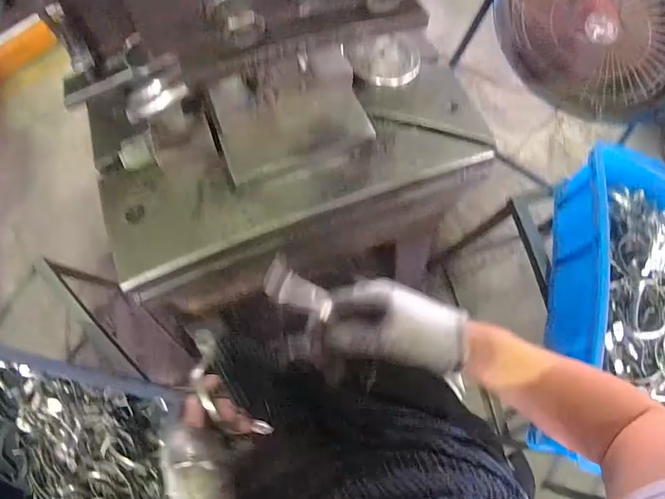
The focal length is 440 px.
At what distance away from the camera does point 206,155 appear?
0.421 m

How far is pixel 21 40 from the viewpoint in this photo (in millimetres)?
1284

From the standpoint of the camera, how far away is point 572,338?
55.4 cm

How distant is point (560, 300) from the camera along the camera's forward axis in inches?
24.34

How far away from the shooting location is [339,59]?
40.4cm

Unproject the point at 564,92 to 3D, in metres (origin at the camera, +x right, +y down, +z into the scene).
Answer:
(0.512, -0.361, 0.819)

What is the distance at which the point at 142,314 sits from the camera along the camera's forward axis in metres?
1.207

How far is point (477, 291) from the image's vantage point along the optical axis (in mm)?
1221

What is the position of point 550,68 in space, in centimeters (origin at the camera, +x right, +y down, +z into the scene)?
(47.4, -40.7, 80.7)

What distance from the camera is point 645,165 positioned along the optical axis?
0.577 metres

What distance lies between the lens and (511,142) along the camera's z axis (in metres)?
1.290

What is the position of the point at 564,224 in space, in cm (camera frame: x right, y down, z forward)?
(39.5, -5.1, 66.4)
